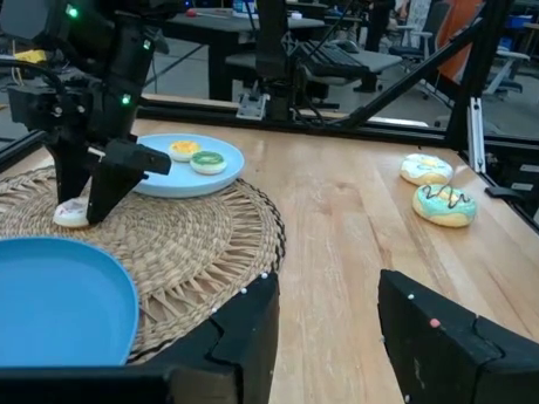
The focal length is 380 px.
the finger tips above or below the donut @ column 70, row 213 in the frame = Below.
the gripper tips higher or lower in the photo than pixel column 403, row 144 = Lower.
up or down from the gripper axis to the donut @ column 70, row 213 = Down.
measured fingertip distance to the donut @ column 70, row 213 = 14.5 inches.
